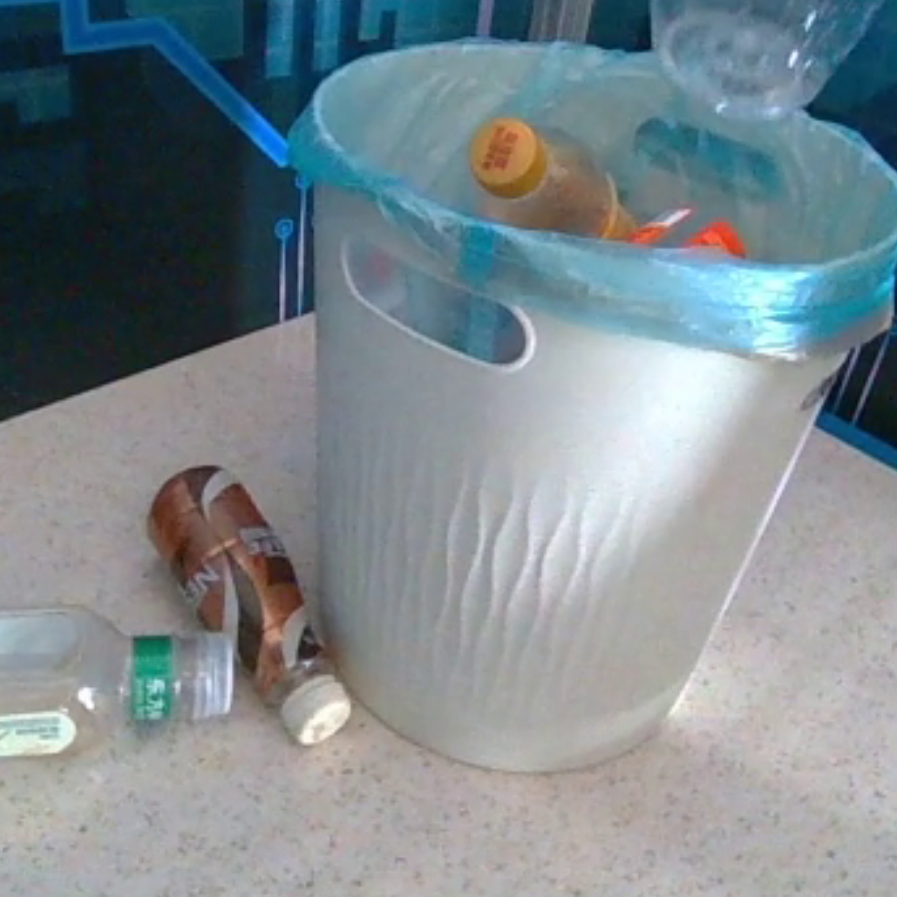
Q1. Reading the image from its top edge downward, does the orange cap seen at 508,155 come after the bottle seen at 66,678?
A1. no

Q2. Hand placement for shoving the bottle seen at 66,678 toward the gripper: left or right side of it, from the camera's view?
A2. left

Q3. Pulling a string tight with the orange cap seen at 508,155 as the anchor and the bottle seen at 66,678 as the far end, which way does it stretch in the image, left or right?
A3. left

